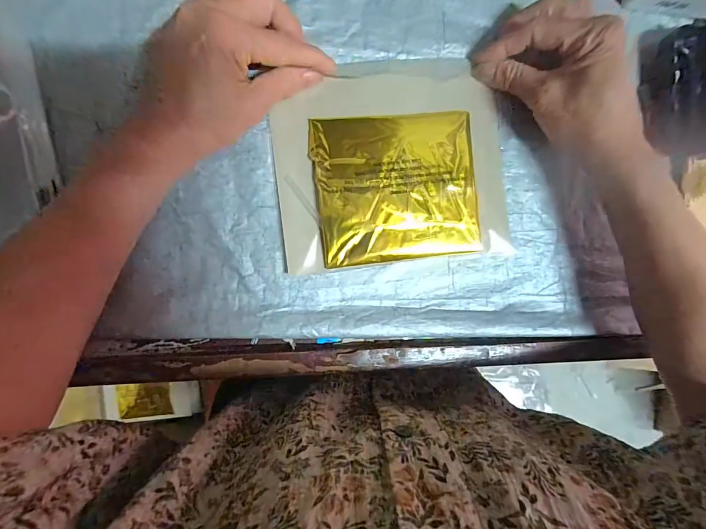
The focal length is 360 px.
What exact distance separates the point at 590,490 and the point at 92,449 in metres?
0.303

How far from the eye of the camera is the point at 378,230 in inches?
11.68

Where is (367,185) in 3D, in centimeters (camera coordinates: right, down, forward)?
(1.2, -6.5, 29.5)

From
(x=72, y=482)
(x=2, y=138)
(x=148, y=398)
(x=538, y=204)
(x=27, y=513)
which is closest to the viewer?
(x=27, y=513)

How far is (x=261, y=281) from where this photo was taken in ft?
0.976

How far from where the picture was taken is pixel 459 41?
0.999 ft

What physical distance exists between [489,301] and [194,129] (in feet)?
0.887

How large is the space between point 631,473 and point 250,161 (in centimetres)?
35.3

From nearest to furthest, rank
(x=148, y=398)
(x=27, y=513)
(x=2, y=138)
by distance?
1. (x=27, y=513)
2. (x=2, y=138)
3. (x=148, y=398)

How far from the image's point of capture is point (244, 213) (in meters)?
0.293

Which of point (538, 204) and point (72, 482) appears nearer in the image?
point (72, 482)

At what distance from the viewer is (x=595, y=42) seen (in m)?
0.248

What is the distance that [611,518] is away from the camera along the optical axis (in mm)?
192

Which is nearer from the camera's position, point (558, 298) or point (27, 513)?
point (27, 513)

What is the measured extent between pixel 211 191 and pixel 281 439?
19.3 centimetres

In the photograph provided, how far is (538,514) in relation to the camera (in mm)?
188

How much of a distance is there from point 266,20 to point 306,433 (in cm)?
28.4

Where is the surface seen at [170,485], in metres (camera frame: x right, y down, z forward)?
(-0.109, 0.133, 0.216)

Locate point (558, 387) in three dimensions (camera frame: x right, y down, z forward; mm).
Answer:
(704, 420, 1232)

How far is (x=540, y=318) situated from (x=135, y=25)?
0.409 meters

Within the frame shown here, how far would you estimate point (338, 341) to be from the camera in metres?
0.310

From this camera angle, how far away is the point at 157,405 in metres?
0.841

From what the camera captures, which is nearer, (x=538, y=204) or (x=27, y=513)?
(x=27, y=513)
